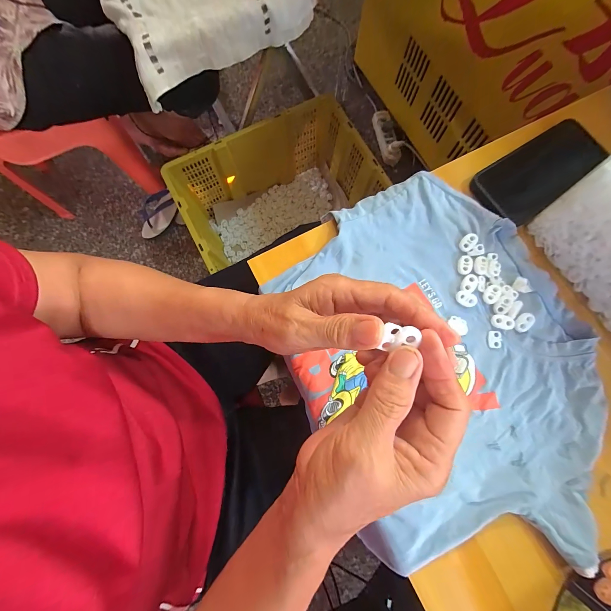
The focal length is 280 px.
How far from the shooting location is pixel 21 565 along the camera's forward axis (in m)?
0.151

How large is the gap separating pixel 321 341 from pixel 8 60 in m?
0.772

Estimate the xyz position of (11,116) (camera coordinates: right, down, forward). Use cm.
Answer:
(-57.0, -36.6, 54.3)

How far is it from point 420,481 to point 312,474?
0.197ft

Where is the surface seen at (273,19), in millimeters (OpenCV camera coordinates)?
(-53, -478, 468)

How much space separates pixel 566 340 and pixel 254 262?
35.7 cm

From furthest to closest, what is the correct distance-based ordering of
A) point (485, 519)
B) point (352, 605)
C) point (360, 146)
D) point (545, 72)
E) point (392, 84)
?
point (392, 84) > point (360, 146) > point (545, 72) > point (352, 605) > point (485, 519)

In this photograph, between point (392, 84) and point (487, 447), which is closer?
point (487, 447)

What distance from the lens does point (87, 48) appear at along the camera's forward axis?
52.2cm

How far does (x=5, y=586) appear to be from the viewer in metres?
0.143

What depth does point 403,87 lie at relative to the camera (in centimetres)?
86.1

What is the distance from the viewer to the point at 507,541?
0.890 ft

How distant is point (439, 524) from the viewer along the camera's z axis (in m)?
0.268

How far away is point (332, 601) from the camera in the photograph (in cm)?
44.2

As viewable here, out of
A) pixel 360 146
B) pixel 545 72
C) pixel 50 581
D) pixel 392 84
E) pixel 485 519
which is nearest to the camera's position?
pixel 50 581

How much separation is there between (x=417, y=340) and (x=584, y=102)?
466mm

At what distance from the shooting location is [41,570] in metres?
0.157

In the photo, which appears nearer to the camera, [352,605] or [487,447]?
[487,447]

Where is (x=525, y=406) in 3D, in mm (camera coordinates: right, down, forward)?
(230, 106, 292)

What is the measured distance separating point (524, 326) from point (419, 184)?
0.200 m

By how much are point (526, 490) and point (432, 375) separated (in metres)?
0.228

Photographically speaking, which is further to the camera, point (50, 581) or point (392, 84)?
point (392, 84)

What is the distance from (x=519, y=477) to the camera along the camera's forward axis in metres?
0.277
